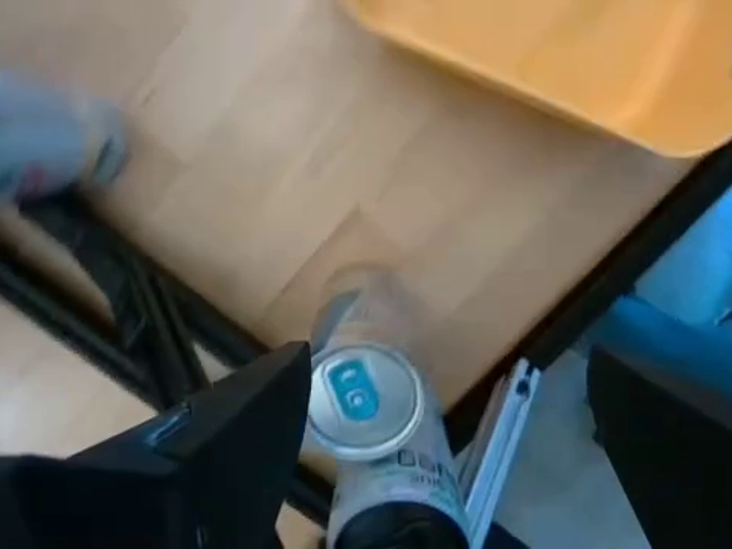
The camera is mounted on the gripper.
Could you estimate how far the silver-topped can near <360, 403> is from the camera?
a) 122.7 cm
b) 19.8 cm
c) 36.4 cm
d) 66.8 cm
b
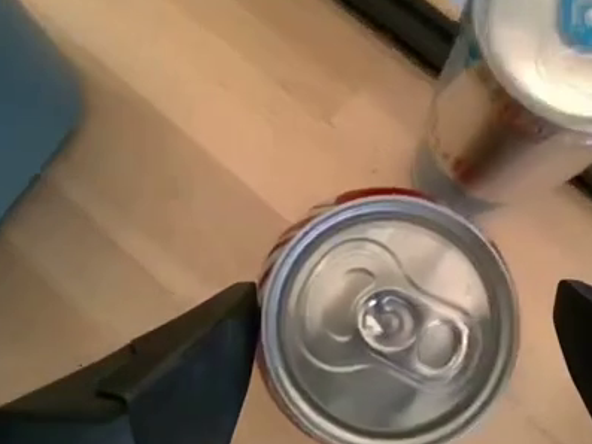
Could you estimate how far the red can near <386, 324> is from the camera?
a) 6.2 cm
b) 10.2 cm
b
